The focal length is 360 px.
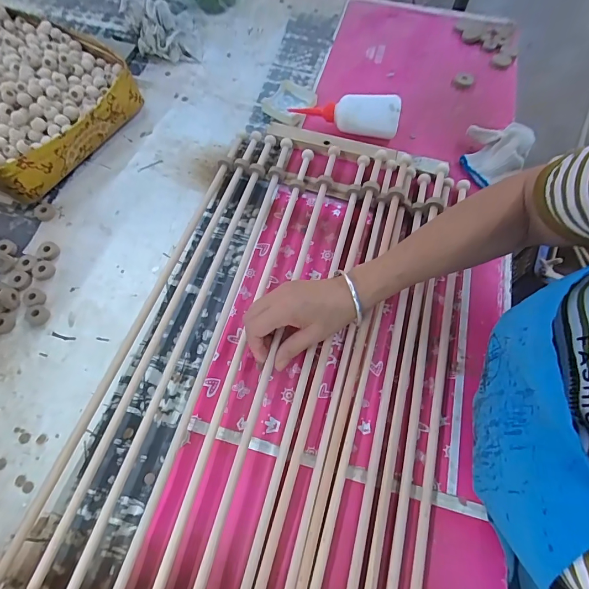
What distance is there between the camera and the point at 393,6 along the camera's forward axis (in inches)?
29.37

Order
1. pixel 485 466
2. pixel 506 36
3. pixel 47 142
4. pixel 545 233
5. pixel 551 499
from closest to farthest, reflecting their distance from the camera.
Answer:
pixel 551 499 < pixel 485 466 < pixel 545 233 < pixel 47 142 < pixel 506 36

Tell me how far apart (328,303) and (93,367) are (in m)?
0.29

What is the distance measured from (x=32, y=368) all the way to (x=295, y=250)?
358 mm

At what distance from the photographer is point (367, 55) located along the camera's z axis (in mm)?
694

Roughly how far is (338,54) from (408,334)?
1.859ft

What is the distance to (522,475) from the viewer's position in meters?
0.27

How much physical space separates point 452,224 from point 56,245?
0.51 metres

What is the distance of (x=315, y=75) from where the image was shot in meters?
0.68

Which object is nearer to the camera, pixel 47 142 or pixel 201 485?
pixel 201 485

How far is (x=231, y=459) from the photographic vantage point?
0.39 m

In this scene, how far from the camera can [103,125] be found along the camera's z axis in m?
0.56

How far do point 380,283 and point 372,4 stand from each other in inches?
28.77

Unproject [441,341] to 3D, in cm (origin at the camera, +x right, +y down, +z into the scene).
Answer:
(18.2, 5.8, 45.1)

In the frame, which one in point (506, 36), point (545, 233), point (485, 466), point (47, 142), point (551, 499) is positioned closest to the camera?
point (551, 499)

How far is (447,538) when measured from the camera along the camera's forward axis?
0.36 m

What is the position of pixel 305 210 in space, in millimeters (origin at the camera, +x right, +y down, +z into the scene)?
(16, -126, 543)

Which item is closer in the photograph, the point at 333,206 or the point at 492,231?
the point at 492,231

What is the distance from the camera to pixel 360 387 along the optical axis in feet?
1.40

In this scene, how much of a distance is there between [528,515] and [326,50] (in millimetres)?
784

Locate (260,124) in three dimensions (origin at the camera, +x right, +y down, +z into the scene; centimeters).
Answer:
(-5.7, -28.7, 61.3)

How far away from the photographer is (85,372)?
1.417 ft

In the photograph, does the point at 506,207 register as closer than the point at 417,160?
Yes
